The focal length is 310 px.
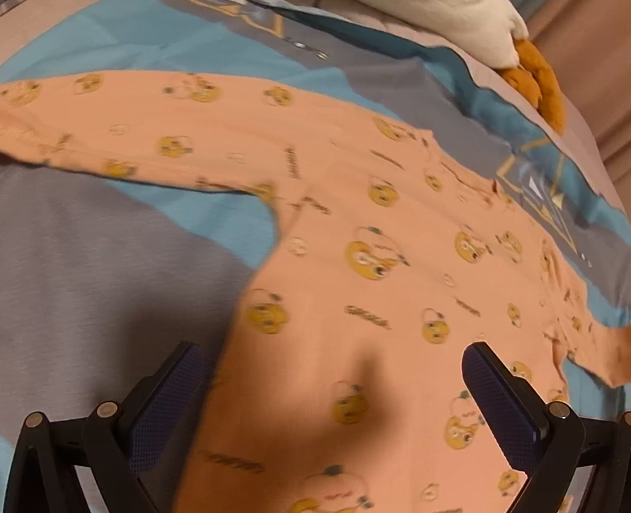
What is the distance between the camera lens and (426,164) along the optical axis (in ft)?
0.99

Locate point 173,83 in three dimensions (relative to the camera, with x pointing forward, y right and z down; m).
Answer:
(0.224, -0.130, -0.153)

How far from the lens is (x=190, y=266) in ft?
0.57

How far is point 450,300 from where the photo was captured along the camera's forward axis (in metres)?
0.23

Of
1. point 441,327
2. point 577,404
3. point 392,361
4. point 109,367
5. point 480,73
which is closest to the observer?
point 109,367

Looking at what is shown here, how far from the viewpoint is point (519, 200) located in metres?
0.38

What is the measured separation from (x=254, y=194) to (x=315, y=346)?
11.0 cm

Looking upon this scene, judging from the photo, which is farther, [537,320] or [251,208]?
[537,320]

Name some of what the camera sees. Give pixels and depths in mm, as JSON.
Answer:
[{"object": "peach long-sleeved shirt", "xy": [361, 312], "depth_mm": 199}]

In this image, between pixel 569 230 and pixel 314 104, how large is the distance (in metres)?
0.52

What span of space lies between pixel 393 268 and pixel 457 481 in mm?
176

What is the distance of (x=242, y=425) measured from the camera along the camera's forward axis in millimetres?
142

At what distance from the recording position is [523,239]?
33.2 cm

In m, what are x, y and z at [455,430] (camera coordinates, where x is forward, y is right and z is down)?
(0.186, 0.102, 0.130)

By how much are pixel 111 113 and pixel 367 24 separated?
397mm

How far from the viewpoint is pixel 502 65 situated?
464 millimetres

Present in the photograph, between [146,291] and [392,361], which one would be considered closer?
[146,291]

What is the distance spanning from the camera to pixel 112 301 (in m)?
0.14
